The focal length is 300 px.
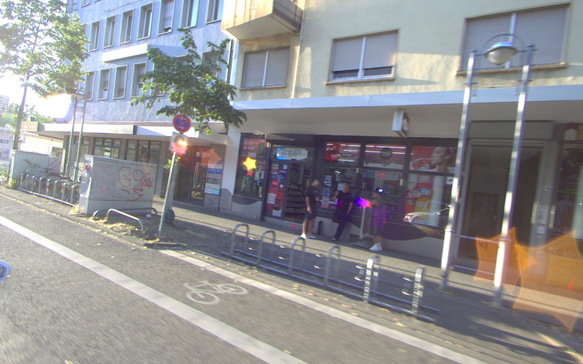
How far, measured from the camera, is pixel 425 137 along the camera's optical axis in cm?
854

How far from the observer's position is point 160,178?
1472 centimetres

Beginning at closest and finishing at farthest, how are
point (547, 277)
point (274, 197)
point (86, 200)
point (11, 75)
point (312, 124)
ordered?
point (547, 277), point (86, 200), point (312, 124), point (274, 197), point (11, 75)

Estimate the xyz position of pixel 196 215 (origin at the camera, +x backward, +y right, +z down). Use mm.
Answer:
(-11188, -3579, 901)

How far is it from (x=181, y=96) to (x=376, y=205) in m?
5.70

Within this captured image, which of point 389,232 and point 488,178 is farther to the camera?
point 488,178

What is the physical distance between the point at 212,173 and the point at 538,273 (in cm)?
1120

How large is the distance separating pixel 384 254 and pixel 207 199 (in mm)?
7911

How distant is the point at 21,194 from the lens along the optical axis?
10.8 metres

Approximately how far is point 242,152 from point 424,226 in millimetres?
7219

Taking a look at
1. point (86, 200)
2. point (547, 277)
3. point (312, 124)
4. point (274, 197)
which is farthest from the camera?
point (274, 197)

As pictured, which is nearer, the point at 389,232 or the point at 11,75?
the point at 389,232

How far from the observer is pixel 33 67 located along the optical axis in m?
13.0

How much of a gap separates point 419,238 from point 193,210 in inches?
337

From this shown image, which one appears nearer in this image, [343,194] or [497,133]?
[497,133]

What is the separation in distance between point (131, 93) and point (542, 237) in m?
18.5

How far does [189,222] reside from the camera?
368 inches

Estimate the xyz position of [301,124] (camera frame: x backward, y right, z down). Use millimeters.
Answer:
(-10698, 321, -2250)

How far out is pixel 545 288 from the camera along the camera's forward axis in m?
6.69

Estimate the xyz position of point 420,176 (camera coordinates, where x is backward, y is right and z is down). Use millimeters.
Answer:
(-8650, 3682, -391)

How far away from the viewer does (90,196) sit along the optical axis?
8.47 meters

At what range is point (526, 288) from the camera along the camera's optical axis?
6400 mm

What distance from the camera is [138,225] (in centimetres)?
752
